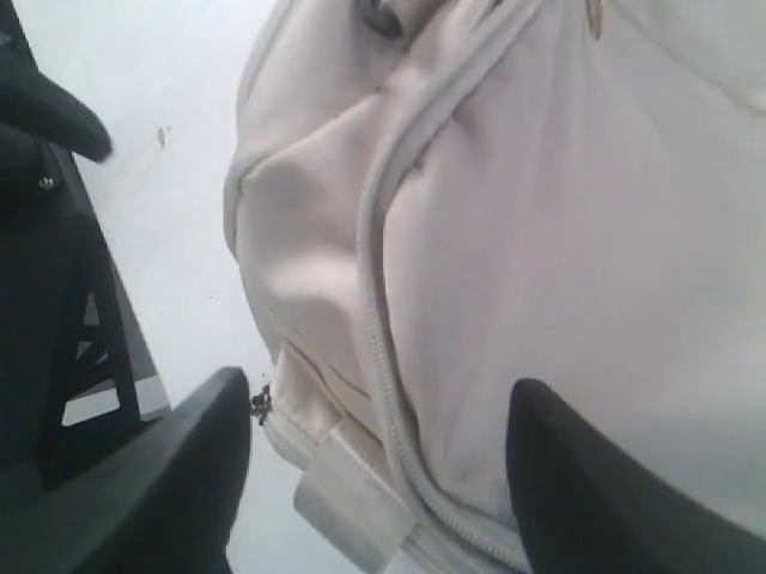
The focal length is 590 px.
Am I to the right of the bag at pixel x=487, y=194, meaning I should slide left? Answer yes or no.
no
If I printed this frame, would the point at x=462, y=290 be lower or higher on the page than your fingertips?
higher
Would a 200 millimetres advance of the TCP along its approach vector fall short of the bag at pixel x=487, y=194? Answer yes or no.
no
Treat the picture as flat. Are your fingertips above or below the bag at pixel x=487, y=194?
below
